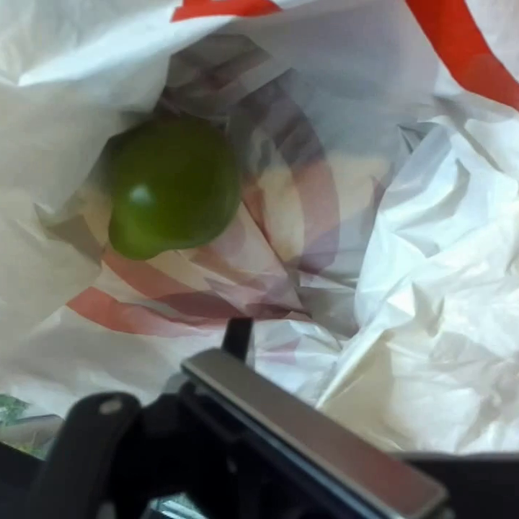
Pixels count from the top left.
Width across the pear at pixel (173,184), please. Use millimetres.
Around 68 mm
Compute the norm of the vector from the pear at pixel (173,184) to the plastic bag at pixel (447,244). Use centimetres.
Around 14 cm
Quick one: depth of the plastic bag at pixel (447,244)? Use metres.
Around 0.27 m
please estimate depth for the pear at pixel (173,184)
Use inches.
Around 10 in
